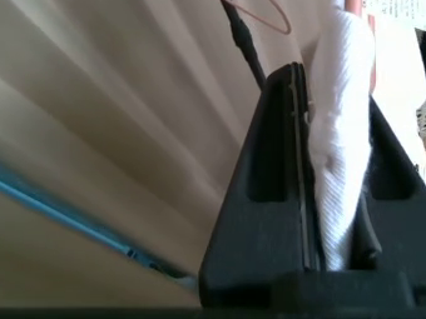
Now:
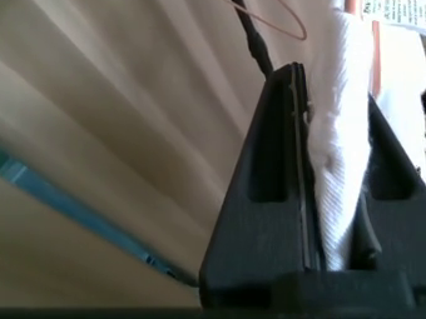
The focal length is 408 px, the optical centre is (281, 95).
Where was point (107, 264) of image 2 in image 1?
[88, 260]
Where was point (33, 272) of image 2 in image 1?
[9, 272]
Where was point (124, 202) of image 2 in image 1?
[104, 196]
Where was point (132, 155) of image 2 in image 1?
[111, 148]
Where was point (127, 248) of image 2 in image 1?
[108, 243]
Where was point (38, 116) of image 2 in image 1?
[9, 111]
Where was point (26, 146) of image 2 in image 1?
out of view
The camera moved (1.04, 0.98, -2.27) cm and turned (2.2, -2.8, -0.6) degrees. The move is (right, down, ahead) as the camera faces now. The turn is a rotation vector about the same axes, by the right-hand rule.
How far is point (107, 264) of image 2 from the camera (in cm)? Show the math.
Match in image 1: (88, 260)
Lens distortion: small
Corrected for the turn = (88, 260) rotated by (-2.2, 2.8, 0.6) degrees = (107, 273)
Parallax in y = 273 - 264 = 9 px, too small to triangulate
Estimated depth: about 87.1 cm
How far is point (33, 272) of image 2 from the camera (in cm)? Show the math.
Match in image 1: (9, 272)
Lens distortion: too large to triangulate
Estimated depth: about 73.3 cm
